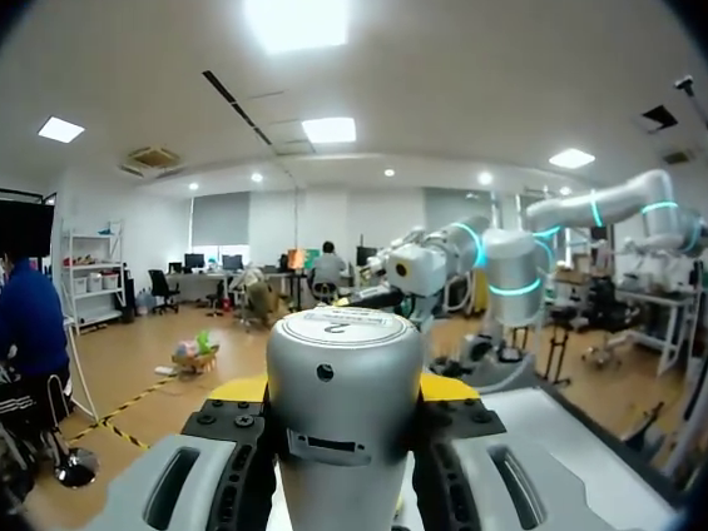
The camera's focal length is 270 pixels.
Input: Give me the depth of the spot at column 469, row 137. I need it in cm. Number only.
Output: 293.5
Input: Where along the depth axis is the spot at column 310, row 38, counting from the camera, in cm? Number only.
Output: 130.4
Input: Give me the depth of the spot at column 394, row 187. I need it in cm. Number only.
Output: 498.0
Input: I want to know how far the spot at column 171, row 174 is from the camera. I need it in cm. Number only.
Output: 364.5
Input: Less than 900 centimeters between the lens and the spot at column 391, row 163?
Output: Yes.
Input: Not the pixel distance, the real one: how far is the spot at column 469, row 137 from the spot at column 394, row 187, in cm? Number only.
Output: 217.4
